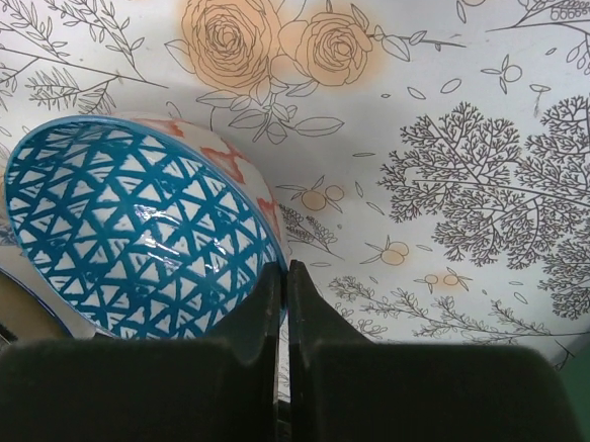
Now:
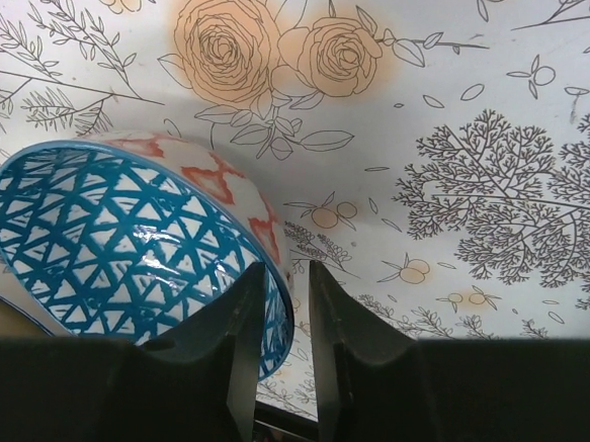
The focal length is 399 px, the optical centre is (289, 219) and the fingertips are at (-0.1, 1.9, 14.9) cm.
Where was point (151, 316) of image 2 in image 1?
[145, 292]
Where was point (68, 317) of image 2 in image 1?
[66, 288]
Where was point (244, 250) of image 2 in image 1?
[239, 234]
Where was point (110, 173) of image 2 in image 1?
[119, 153]
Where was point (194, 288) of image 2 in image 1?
[188, 269]
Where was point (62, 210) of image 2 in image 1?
[69, 185]
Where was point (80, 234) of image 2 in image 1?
[83, 209]
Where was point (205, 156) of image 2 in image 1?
[217, 138]
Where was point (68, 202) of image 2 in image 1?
[75, 178]
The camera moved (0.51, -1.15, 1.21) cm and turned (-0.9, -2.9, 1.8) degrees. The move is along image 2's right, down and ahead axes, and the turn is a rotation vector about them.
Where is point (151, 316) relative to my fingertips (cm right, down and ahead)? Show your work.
Match in image 1: (145, 292)
Lens distortion: small
Corrected for the turn = (145, 292) rotated by (0.9, 2.9, -1.8) degrees = (170, 288)
Parallax in y = 288 - 316 = -28 px
Pixels from centre = 288 - 219 = 69 px
Depth = (focal length * move down - pixels from centre * move ahead) / parallax = (399 * (-1.15) - 69 * 1.21) / (-28) = (-458.85 - 83.49) / (-28) = -542.34 / (-28) = 19.4 cm
Right of the camera = (x - centre x) * depth / focal length = (151 - 289) * 19.4 / 399 = -6.7 cm
Down from the camera = (y - centre y) * depth / focal length = (316 - 219) * 19.4 / 399 = 4.7 cm
From the fingertips = (right, down, depth) - fingertips = (-6.7, 4.7, 19.4) - (-0.1, 1.9, 14.9) = (-6.6, 2.8, 4.5) cm
Between the fingers? no
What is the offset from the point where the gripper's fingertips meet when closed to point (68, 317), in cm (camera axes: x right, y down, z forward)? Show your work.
Match in image 1: (66, 288)
Lens distortion: small
Corrected for the turn = (66, 288) rotated by (0.9, 2.9, -1.8) degrees = (94, 286)
Parallax in y = 286 - 317 = -31 px
Pixels from centre = 286 - 219 = 67 px
Depth = (focal length * move down - pixels from centre * move ahead) / parallax = (399 * (-1.15) - 67 * 1.21) / (-31) = (-458.85 - 81.07) / (-31) = -539.92 / (-31) = 17.4 cm
Right of the camera ~ -9.8 cm
Down from the camera ~ 4.3 cm
From the fingertips = (right, down, depth) - fingertips = (-9.8, 4.3, 17.4) - (-0.1, 1.9, 14.9) = (-9.7, 2.4, 2.5) cm
Between the fingers? no
